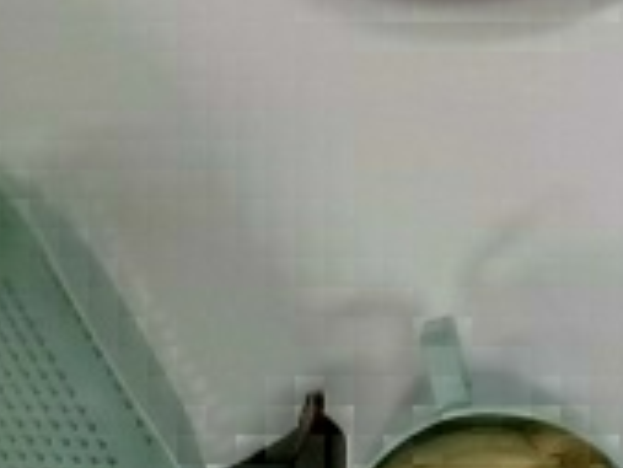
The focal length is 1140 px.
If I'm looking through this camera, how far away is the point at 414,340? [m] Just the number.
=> 0.427
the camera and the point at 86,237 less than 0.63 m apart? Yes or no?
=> Yes.
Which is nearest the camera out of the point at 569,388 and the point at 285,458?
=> point at 285,458
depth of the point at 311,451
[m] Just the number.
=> 0.141
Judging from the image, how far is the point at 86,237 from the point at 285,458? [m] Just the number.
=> 0.300
